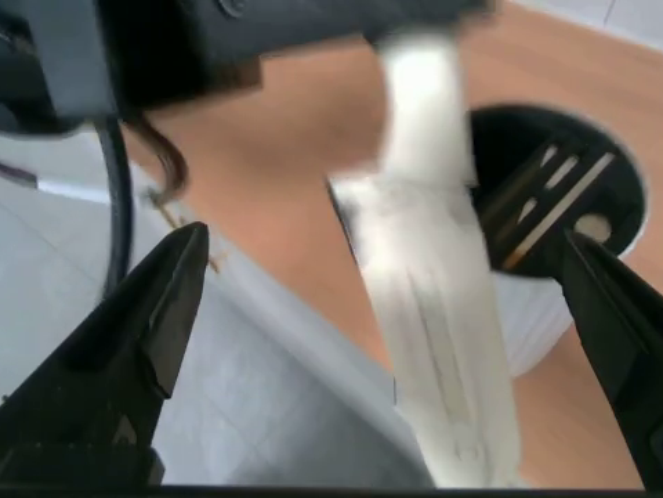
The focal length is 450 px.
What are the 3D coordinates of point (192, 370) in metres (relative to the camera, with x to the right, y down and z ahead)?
(-0.424, 0.371, 1.389)

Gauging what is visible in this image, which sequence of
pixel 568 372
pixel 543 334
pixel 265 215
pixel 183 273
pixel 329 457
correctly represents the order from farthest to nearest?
1. pixel 329 457
2. pixel 265 215
3. pixel 568 372
4. pixel 543 334
5. pixel 183 273

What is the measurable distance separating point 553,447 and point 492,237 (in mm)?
221

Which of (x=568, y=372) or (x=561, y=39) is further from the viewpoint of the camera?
(x=561, y=39)

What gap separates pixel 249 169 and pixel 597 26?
552mm

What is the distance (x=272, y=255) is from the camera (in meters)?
0.535

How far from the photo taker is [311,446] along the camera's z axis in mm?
1190

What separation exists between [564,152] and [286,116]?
0.458m

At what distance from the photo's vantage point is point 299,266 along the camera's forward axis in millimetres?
520

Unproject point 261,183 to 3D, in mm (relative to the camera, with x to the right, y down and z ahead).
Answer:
(-93, -87, 605)

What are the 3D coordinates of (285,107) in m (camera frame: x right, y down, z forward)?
(-0.071, -0.217, 0.693)

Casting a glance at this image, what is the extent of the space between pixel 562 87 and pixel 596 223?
0.455 m

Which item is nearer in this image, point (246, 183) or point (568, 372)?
point (568, 372)

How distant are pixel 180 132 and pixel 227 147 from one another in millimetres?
94

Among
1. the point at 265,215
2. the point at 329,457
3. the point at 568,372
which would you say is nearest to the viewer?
the point at 568,372

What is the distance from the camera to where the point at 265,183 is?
1.981ft

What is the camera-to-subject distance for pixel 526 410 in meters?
0.395

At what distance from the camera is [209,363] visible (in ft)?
4.565

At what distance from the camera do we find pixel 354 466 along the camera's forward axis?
113.7 cm

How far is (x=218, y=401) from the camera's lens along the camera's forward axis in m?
1.322

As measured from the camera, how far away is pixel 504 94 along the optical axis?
25.13 inches

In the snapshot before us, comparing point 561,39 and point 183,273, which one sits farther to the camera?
point 561,39

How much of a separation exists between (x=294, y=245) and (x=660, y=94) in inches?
21.21
